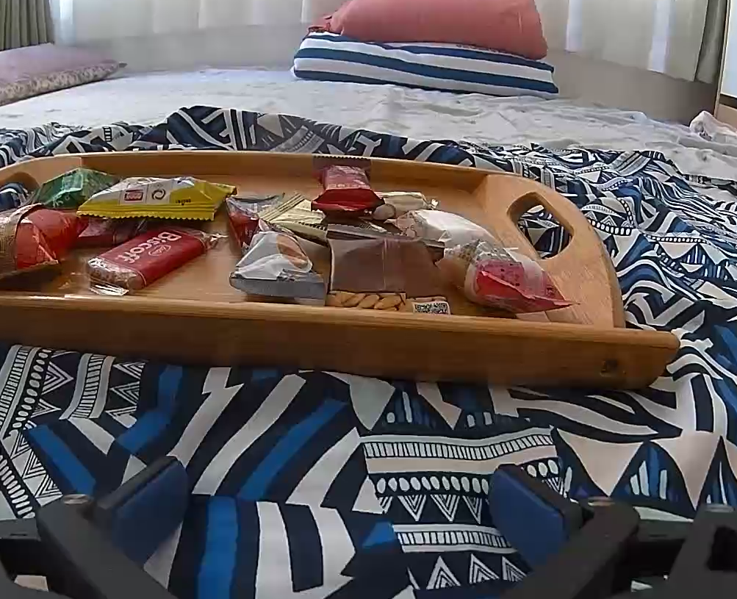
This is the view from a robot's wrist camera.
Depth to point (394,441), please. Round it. 7 inches
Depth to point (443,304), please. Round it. 9 inches
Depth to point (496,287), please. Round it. 8 inches
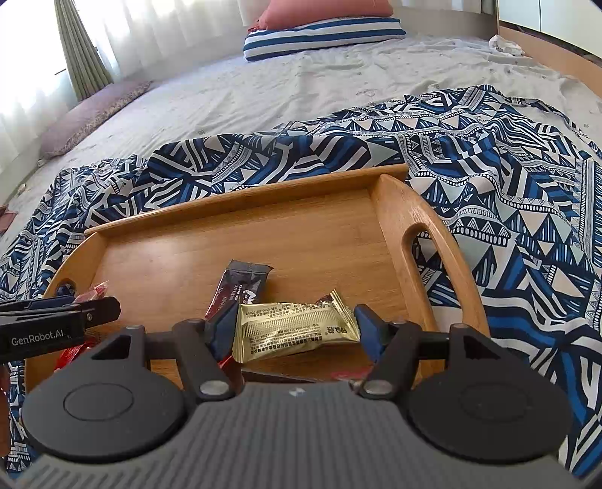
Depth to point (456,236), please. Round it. 7 inches
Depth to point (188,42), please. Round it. 45 inches
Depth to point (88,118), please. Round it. 38 inches
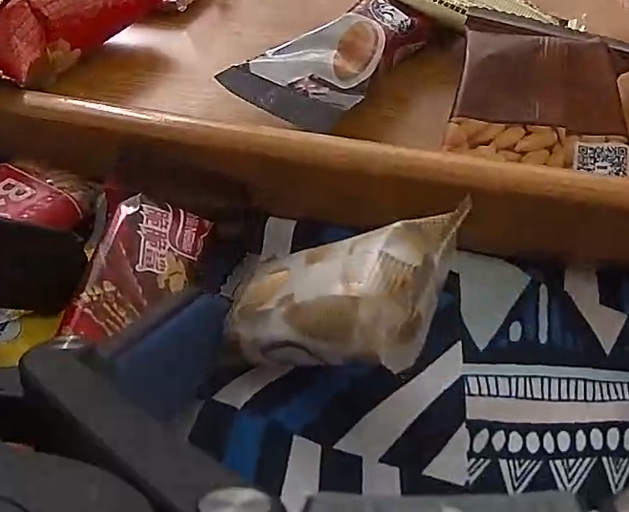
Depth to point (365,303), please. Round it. 5 inches
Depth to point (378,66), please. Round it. 8 inches
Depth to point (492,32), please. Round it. 8 inches
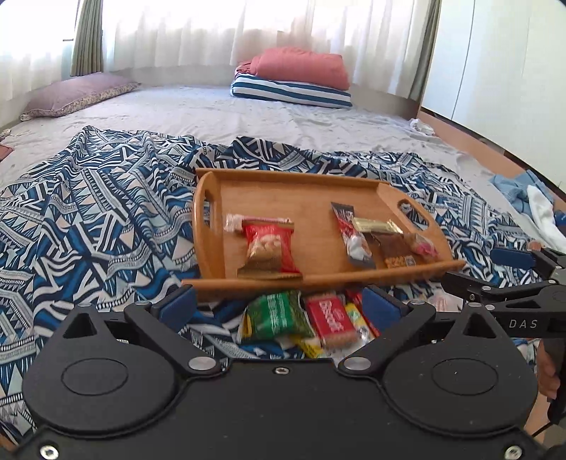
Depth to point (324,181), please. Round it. 19 inches
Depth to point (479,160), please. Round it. 41 inches
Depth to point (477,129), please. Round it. 41 inches
